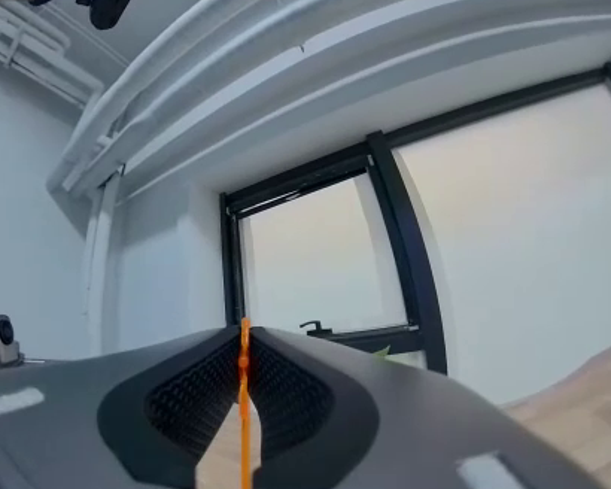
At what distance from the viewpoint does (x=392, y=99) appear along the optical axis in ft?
2.523

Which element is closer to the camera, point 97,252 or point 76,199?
point 97,252

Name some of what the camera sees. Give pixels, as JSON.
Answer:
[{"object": "orange star stick", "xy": [246, 433]}]

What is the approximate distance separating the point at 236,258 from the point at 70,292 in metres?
1.260

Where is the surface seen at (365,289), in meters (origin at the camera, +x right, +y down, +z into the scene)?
(0.255, 0.190, 0.960)

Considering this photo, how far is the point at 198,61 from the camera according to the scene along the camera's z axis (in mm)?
1083

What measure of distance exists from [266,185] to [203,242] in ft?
1.477

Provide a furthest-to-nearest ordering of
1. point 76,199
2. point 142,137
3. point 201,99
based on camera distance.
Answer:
point 76,199 > point 142,137 > point 201,99

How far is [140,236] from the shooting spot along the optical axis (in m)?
1.117

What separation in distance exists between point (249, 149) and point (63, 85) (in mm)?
1600

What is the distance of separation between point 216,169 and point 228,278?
564mm

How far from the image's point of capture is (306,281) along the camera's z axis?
1.049 meters

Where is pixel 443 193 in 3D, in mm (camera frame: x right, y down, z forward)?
(586, -202, 901)

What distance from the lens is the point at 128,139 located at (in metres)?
0.820

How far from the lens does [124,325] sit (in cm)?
103.5

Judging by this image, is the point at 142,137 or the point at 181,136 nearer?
the point at 142,137

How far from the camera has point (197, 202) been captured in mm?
1045

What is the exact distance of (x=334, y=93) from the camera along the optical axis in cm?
80.7
